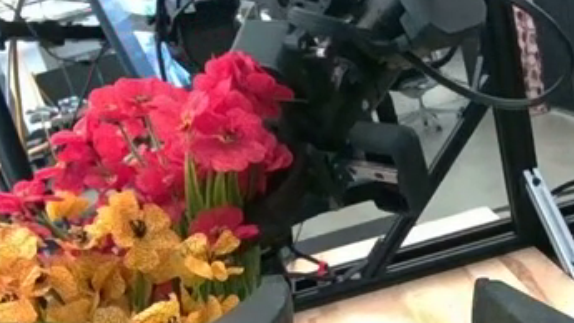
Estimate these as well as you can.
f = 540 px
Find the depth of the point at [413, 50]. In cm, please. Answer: 33.8
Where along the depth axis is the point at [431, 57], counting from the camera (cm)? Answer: 34.3
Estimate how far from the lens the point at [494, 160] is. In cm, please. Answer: 73.8
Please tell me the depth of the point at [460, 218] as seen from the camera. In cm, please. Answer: 78.4
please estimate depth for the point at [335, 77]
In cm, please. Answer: 34.5
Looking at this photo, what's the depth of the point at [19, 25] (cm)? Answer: 110.1
